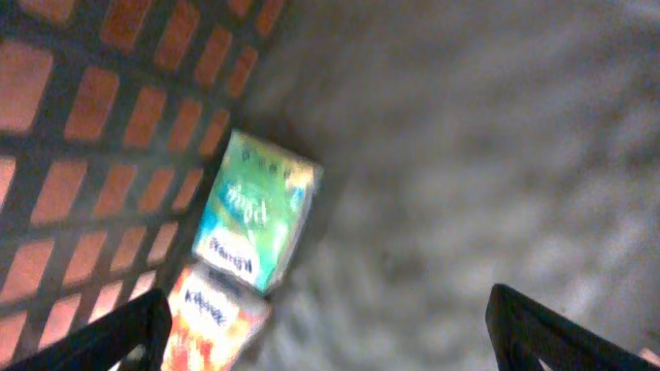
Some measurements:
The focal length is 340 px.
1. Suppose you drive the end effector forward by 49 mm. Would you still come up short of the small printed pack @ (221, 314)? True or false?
True.
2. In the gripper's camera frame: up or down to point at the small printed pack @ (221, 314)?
In the picture, down.
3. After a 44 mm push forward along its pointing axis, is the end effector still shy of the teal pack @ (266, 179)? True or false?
True.
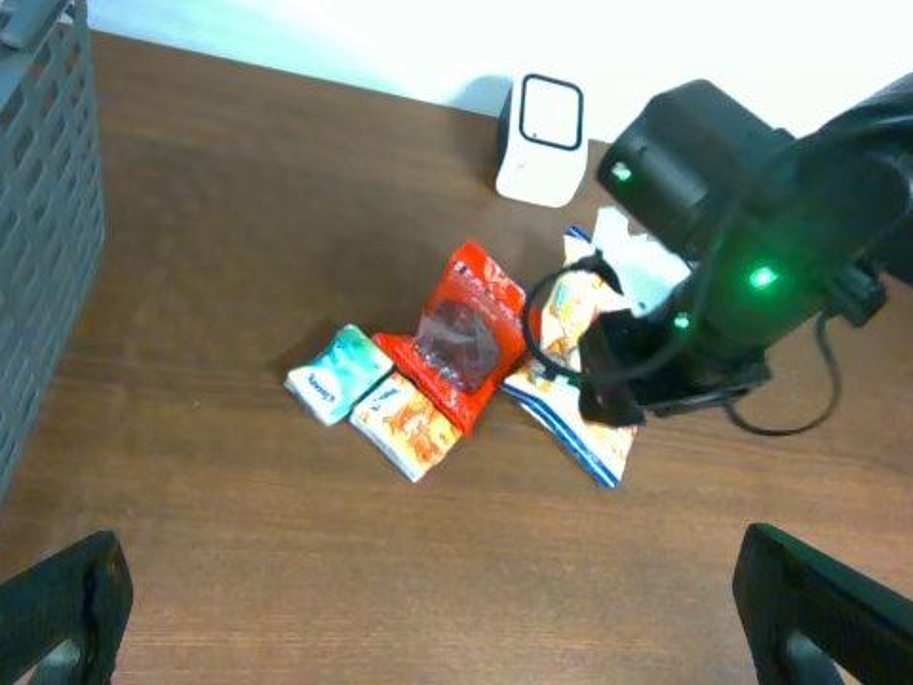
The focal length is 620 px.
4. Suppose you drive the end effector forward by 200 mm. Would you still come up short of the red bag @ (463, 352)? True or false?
True.
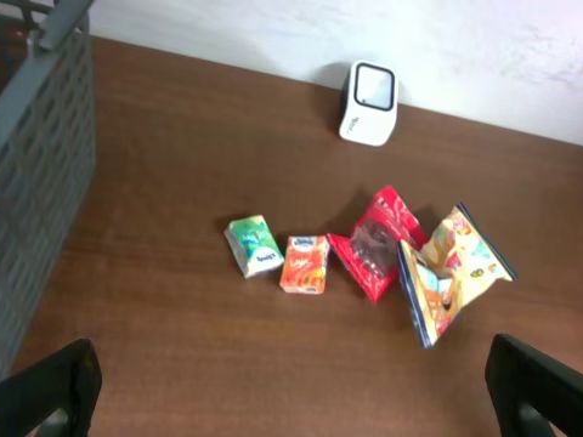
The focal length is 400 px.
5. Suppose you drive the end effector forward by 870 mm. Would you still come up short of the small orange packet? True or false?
False.
